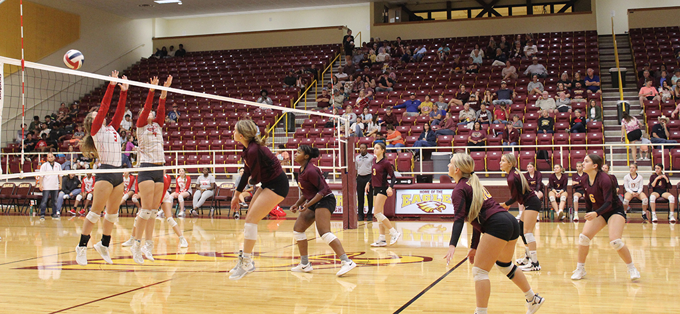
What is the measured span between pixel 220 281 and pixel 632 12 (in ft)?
71.8

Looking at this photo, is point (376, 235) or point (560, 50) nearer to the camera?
point (376, 235)

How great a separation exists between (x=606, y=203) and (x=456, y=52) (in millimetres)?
16806

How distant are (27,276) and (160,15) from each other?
21.1m

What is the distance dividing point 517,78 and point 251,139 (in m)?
15.5

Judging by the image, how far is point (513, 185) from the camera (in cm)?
642

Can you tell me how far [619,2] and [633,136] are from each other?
11.3m

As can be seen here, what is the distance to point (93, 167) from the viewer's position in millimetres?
14852

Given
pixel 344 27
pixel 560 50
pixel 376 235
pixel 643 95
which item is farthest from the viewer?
pixel 344 27

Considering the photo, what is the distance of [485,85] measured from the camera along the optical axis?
19.2 metres

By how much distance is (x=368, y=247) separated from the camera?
8.96 metres

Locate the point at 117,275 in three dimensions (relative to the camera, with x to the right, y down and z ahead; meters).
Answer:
(-2.62, 1.39, 6.70)

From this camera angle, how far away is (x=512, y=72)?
1944cm

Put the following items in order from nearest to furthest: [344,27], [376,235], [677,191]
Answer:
[376,235] < [677,191] < [344,27]

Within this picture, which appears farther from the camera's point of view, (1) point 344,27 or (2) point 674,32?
(1) point 344,27

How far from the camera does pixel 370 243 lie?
9.53 m

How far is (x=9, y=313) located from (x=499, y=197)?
38.5 ft

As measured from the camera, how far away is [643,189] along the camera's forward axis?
13.0m

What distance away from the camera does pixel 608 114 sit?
18.0m

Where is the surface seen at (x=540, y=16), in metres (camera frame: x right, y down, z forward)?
(8.16, -5.71, 23.09)

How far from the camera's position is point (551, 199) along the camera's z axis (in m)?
13.0

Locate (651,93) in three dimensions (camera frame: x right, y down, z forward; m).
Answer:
(9.41, -1.92, 17.19)

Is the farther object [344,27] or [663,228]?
[344,27]
